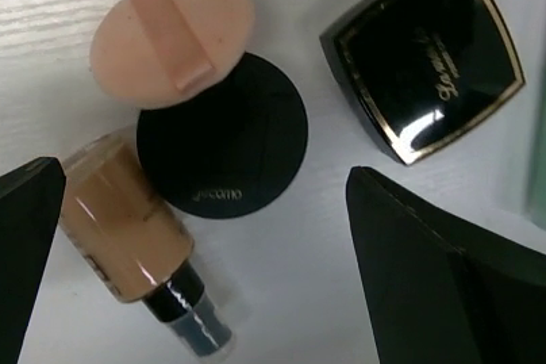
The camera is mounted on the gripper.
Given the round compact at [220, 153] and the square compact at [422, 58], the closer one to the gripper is the round compact.
